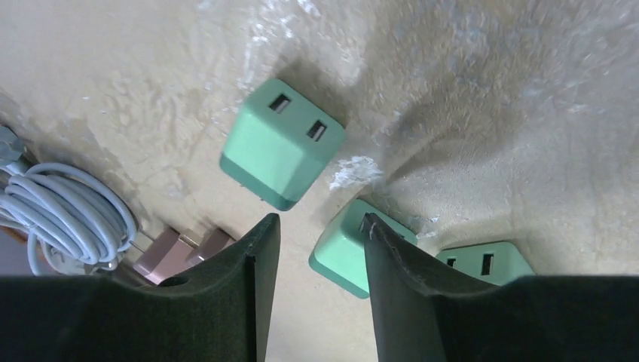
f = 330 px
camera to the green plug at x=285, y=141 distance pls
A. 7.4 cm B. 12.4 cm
B.
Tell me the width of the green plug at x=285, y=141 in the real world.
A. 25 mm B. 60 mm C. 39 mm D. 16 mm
C.
